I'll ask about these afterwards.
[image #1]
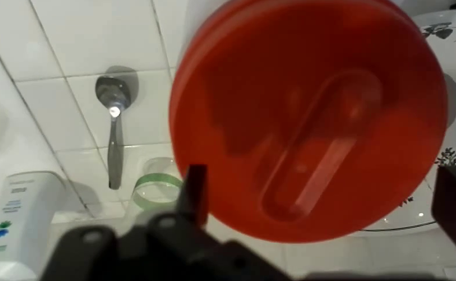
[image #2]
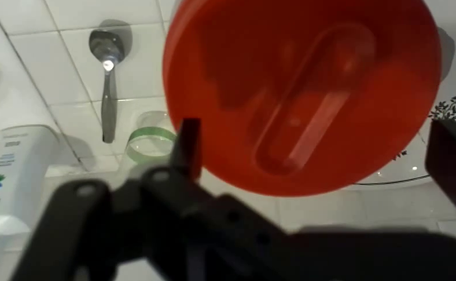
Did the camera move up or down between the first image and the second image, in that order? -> down
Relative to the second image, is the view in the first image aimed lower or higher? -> higher
